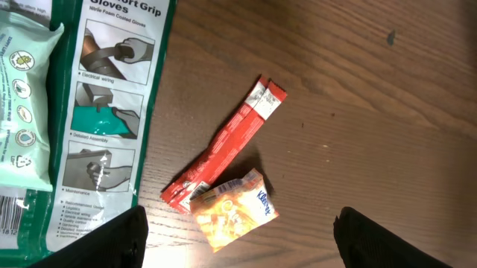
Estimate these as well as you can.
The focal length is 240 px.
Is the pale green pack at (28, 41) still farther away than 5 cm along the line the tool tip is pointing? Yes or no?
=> yes
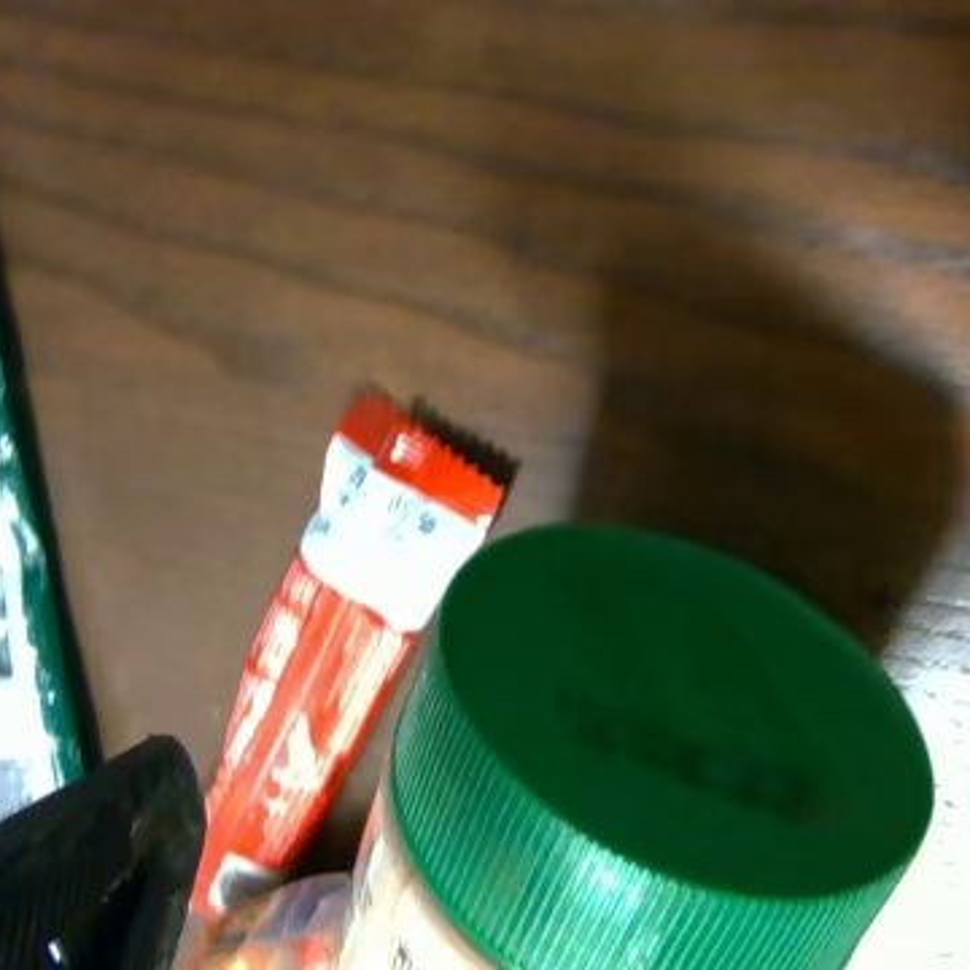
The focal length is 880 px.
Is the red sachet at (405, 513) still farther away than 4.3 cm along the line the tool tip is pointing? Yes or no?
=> yes
